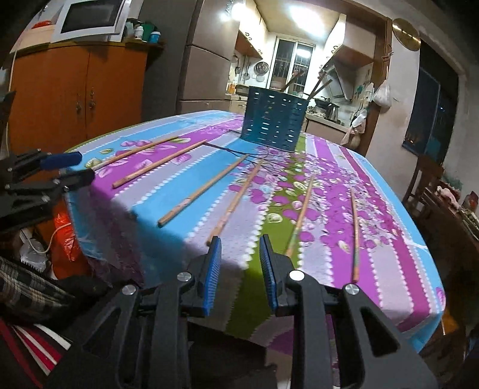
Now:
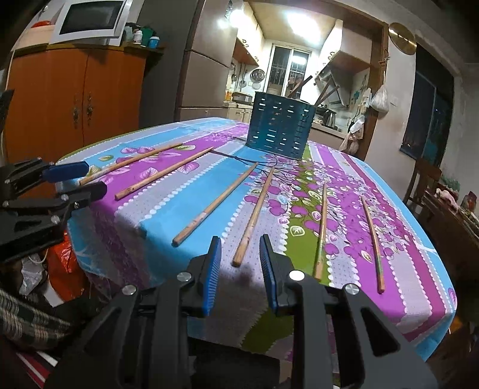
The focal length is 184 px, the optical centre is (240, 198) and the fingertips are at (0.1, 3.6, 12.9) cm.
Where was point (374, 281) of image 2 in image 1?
[348, 271]
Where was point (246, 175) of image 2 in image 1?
[234, 166]
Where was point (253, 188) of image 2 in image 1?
[239, 178]
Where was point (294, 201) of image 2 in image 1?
[277, 191]
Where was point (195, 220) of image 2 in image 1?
[179, 205]
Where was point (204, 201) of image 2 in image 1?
[190, 189]
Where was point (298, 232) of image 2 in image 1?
[274, 219]
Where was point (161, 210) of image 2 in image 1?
[152, 197]
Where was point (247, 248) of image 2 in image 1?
[222, 230]
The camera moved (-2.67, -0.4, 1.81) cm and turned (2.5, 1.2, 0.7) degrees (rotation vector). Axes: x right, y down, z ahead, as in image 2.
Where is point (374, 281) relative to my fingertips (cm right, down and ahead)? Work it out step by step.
Match in image 1: (348, 271)
Lens distortion: too large to triangulate
Depth ≈ 13.6 cm
Right of the camera ≈ 13.5 cm
Down from the camera ≈ 8.5 cm
From the fingertips = (right, down, depth) - fingertips = (13.5, 8.5, 13.6) - (0.1, 3.6, 12.9) = (13.4, 4.9, 0.7) cm
Between the fingers? no
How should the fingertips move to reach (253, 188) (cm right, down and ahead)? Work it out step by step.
Match in image 1: (239, 178)
Lens distortion: small
Without the rotation = (239, 178) rotated by (-2.5, -1.2, -0.7) degrees = (235, 186)
Disparity in x = 235 - 253 = -18 px
Pixels from centre = 235 - 240 = -5 px
Depth = (focal length · move right - pixels from centre · move ahead) / disparity = (184 · (-2.67) - (-5) · 1.81) / (-18) = (-491.28 - (-9.05)) / (-18) = -482.23 / (-18) = 26.8 cm
Right of the camera = (x - centre x) · depth / focal length = (253 - 240) · 26.8 / 184 = 1.9 cm
Down from the camera = (y - centre y) · depth / focal length = (188 - 198) · 26.8 / 184 = -1.5 cm
From the fingertips = (right, down, depth) - fingertips = (1.9, -1.5, 26.8) - (0.1, 3.6, 12.9) = (1.8, -5.1, 13.9) cm
Between the fingers? no
